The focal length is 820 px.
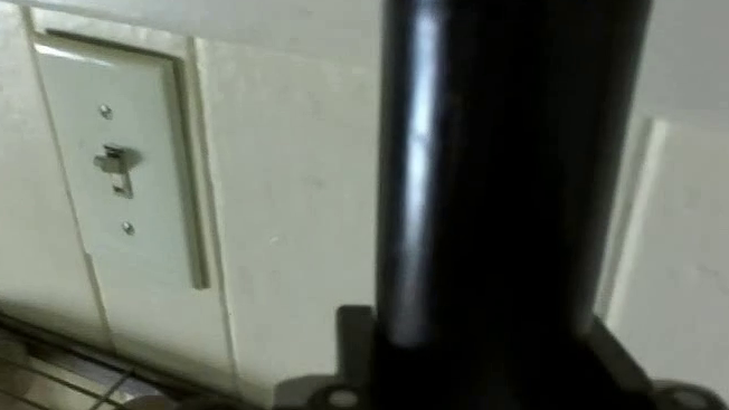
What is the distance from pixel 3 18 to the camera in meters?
0.36

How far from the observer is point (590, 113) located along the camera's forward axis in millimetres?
120

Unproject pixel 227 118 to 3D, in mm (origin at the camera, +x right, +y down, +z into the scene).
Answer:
(-56, -35, 335)

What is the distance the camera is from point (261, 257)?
36.5 cm

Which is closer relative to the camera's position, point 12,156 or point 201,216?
point 201,216

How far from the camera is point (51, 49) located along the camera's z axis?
35.1 centimetres

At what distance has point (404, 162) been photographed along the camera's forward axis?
0.416 ft

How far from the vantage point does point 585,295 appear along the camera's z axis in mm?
138

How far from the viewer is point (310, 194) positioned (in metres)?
0.34

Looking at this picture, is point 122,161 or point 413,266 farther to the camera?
point 122,161

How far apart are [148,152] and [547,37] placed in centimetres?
26.9

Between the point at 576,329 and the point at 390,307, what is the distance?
0.103ft

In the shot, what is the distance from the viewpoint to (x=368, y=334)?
5.85 inches

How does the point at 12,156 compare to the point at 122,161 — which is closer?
the point at 122,161

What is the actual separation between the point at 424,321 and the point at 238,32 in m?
0.19

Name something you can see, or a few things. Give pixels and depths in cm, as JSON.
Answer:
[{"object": "bottle", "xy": [514, 151], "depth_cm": 11.9}]

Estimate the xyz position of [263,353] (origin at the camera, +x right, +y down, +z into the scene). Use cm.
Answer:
(-5.0, 7.3, 39.8)
